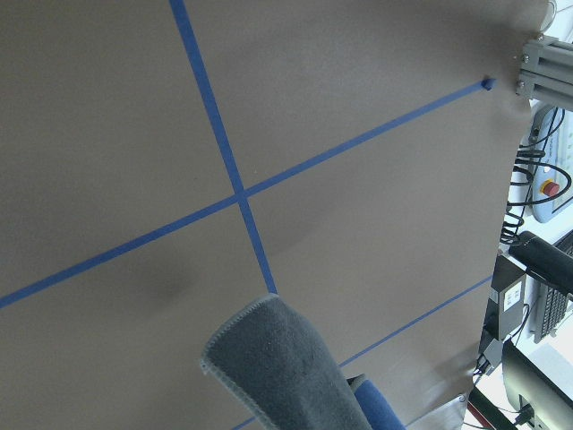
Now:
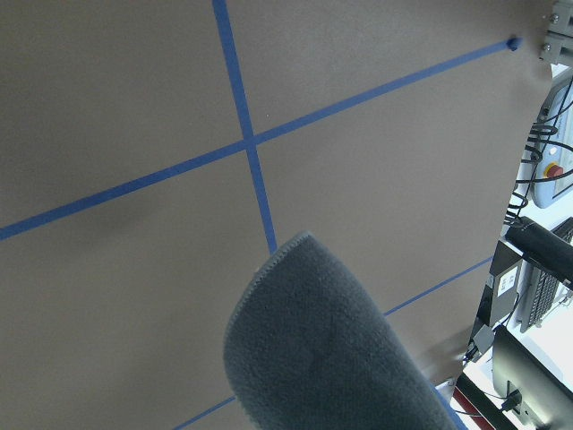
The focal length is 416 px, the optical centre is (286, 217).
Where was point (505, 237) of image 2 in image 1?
[508, 253]
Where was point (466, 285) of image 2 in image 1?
[467, 304]
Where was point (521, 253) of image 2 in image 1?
[524, 268]
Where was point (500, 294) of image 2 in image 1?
[506, 308]
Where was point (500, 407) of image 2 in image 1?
[513, 421]
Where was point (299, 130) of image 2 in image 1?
[286, 180]
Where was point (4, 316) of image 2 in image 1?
[25, 366]
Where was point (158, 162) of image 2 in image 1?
[157, 221]
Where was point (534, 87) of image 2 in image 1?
[514, 120]
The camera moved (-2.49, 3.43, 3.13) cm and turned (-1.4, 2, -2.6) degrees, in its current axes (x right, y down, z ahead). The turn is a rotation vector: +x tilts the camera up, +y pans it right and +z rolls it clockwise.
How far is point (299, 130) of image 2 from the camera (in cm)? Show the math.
Same point in image 1: (286, 180)
Lens distortion: small
Corrected for the turn = (286, 180) rotated by (1.4, -2, 2.6) degrees = (273, 169)
Parallax in y = 169 - 130 = 39 px
Pixels from centre = 169 - 217 = -48 px
Depth = (focal length * move down - pixels from centre * move ahead) / parallax = (416 * 3.43 - (-48) * 3.13) / 39 = (1426.88 - (-150.24)) / 39 = 1577.12 / 39 = 40.4 cm
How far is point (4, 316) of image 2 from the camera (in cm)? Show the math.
Same point in image 1: (25, 366)
Lens distortion: small
Corrected for the turn = (25, 366) rotated by (1.4, -2, 2.6) degrees = (0, 345)
Parallax in y = 345 - 316 = 29 px
Pixels from centre = 345 - 217 = 128 px
Depth = (focal length * move down - pixels from centre * move ahead) / parallax = (416 * 3.43 - 128 * 3.13) / 29 = (1426.88 - 400.64) / 29 = 1026.24 / 29 = 35.4 cm
